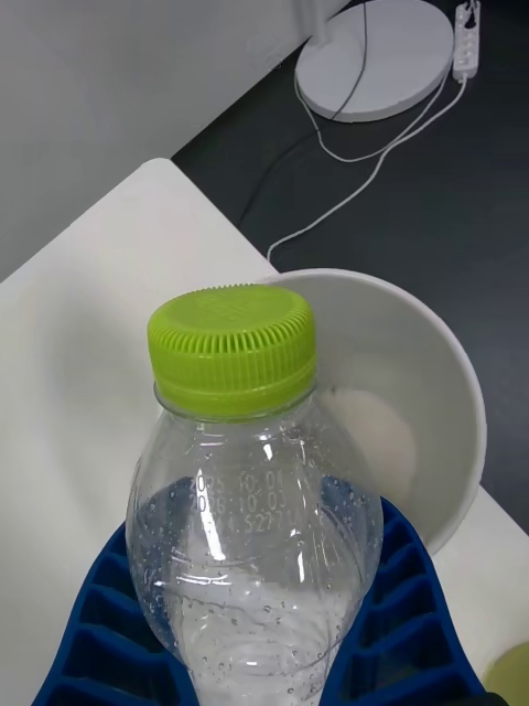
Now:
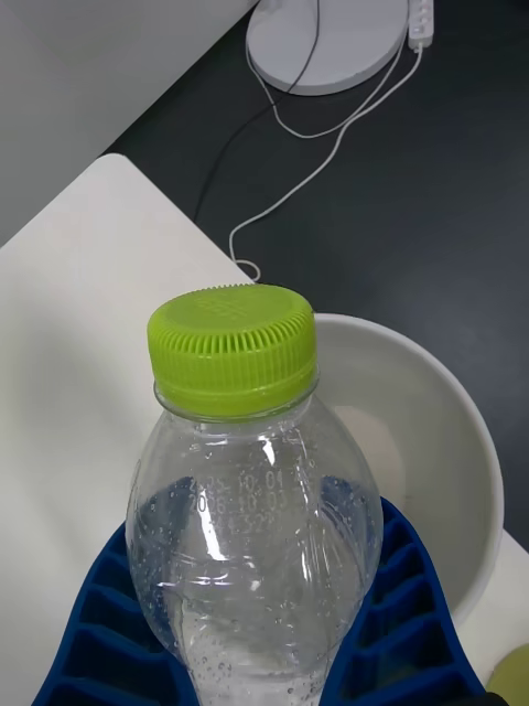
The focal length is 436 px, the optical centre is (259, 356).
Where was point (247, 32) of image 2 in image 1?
[296, 65]
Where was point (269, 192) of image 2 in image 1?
[309, 211]
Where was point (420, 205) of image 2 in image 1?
[458, 227]
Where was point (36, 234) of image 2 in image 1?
[86, 228]
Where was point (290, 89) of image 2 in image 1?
[334, 117]
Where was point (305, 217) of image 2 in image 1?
[343, 236]
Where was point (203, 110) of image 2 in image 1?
[251, 135]
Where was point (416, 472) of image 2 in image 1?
[422, 455]
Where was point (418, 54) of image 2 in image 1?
[462, 84]
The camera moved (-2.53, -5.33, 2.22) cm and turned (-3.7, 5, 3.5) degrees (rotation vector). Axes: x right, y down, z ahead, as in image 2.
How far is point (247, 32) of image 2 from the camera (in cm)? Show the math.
Same point in image 1: (296, 65)
Lens distortion: too large to triangulate
Depth ≈ 159.8 cm
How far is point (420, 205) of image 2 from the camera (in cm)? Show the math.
Same point in image 1: (458, 227)
Lens distortion: small
Without the rotation = (458, 227) rotated by (3.7, -5, -3.5) degrees = (409, 190)
Disparity in y = 190 - 205 = -15 px
Pixels from centre = 190 - 356 = -166 px
Depth = (focal length · move down - pixels from centre · move ahead) / disparity = (436 · (-5.33) - (-166) · 2.22) / (-15) = (-2323.88 - (-368.52)) / (-15) = -1955.36 / (-15) = 130.4 cm
